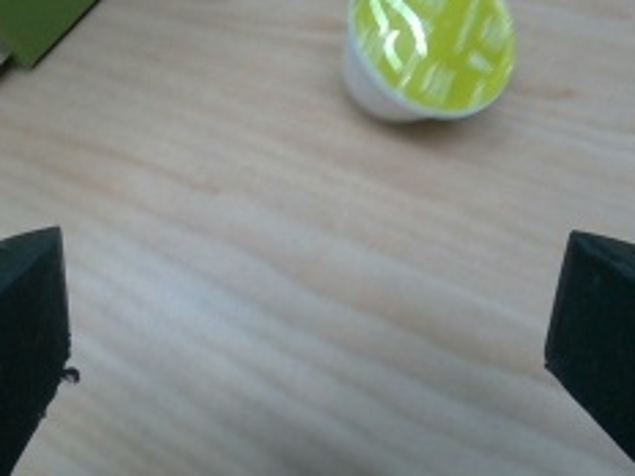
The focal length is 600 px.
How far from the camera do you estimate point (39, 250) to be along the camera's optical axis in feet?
0.265

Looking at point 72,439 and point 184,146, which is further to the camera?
point 184,146

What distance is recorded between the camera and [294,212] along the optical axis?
0.176m

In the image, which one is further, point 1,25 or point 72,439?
point 1,25

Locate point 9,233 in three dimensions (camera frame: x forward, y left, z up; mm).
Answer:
(162, 89, 1)

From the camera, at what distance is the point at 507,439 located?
14.2cm

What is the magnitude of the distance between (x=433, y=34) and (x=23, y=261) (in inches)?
5.47

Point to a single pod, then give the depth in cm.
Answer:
[428,34], 17.7 cm

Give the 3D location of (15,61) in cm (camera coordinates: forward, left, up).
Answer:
(20.7, 11.1, 6.5)

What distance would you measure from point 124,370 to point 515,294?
0.341 ft

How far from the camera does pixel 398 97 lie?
16.9 centimetres

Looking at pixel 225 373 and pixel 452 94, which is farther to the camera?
pixel 452 94

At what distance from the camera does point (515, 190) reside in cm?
18.8

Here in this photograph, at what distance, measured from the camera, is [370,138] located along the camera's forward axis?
0.197m

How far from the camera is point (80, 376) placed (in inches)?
5.50

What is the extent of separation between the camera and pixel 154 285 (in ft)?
0.514

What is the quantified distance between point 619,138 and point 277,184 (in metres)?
0.114

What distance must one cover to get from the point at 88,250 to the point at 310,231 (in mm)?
63
